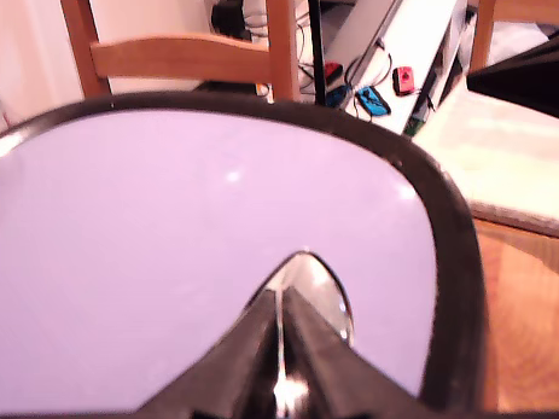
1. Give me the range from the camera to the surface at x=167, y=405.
The surface at x=167, y=405 sits about 0.082 m away.
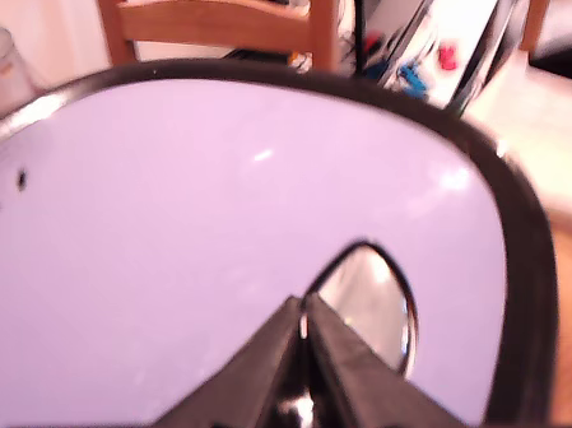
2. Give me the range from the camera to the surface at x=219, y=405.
The surface at x=219, y=405 sits about 0.086 m away.
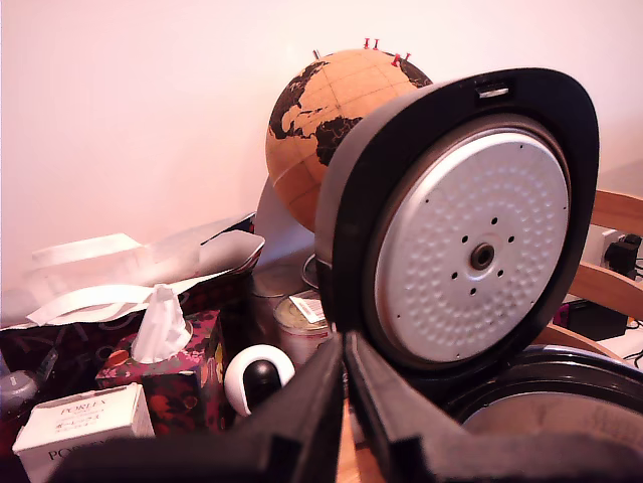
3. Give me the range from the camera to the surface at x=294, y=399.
The surface at x=294, y=399 sits about 0.092 m away.
